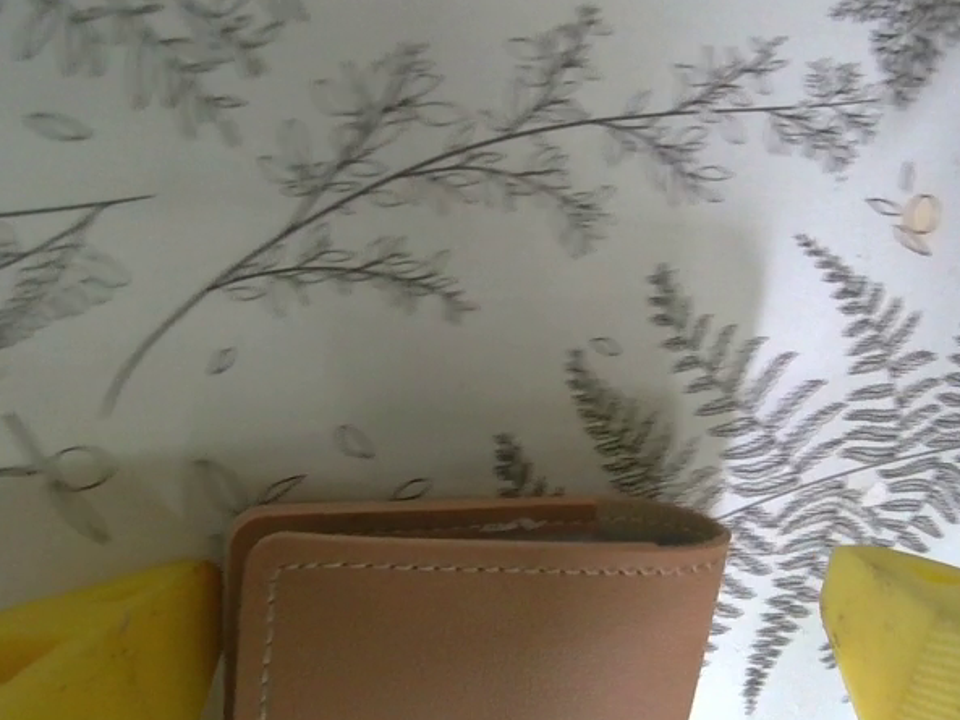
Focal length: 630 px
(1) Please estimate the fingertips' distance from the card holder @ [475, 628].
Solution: Something like 10 millimeters.
